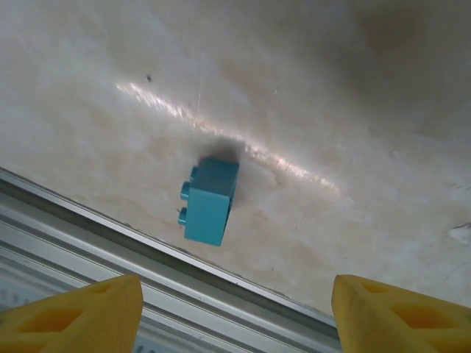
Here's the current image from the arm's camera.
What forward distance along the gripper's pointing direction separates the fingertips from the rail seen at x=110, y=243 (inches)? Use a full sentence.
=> The fingertips would come level with the rail seen at x=110, y=243 after a forward move of 4.0 in.
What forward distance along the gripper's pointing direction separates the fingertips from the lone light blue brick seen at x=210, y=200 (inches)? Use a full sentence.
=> The fingertips would come level with the lone light blue brick seen at x=210, y=200 after a forward move of 1.8 in.
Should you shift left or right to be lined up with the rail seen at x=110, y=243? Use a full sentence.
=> To line up with the rail seen at x=110, y=243, the gripper must shift left.
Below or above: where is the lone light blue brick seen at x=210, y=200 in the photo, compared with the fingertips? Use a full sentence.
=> The lone light blue brick seen at x=210, y=200 appears above the fingertips in the photo.
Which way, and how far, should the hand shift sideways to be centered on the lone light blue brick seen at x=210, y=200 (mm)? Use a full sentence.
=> The off-center distance of the lone light blue brick seen at x=210, y=200 from the gripper centerline is 12 mm left.
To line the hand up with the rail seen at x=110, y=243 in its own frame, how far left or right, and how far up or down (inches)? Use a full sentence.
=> To center the rail seen at x=110, y=243 on the tool axis, the gripper moves 3.6 in left and 2.4 in down.
